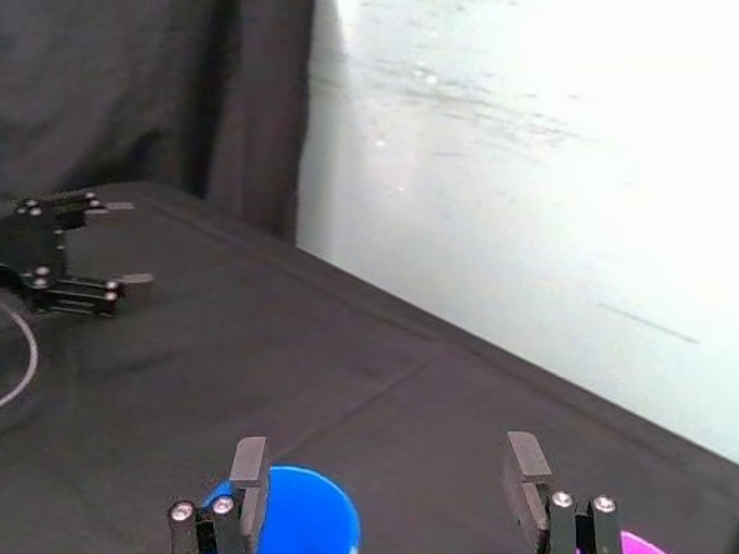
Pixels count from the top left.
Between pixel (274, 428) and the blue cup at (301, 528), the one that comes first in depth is the blue cup at (301, 528).
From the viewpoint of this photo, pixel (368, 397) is 0.458 meters away.
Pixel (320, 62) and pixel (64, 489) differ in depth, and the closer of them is pixel (64, 489).
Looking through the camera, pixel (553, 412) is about 0.461 meters away.
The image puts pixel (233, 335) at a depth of 0.519 meters.
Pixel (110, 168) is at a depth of 0.823 meters.
